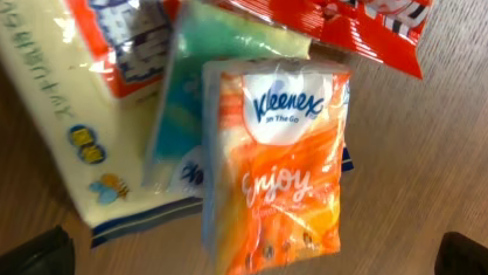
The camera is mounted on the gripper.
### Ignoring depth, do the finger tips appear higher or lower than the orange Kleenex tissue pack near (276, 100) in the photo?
lower

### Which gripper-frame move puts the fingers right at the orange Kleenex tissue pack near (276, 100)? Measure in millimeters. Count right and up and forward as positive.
+7, +22, +45

